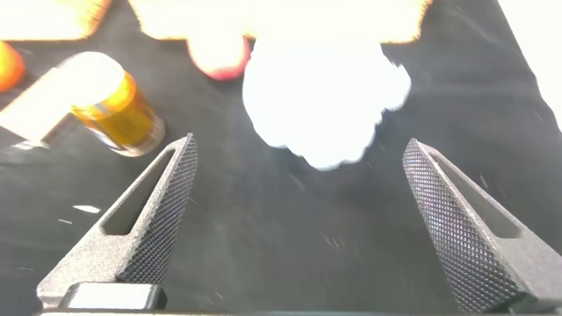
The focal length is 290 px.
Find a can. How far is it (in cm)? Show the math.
Location: (111, 109)
Edges: (86, 127), (134, 80)
Size in the image = sqrt((134 - 86)^2 + (127 - 80)^2) = 67 px
Actual size: about 6.6 cm
Distance = focal length * actual size / size in the image = 290 * 6.6 / 67 = 28.6 cm
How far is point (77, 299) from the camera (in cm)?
6.2
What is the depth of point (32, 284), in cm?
26.8
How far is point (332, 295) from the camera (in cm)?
24.4
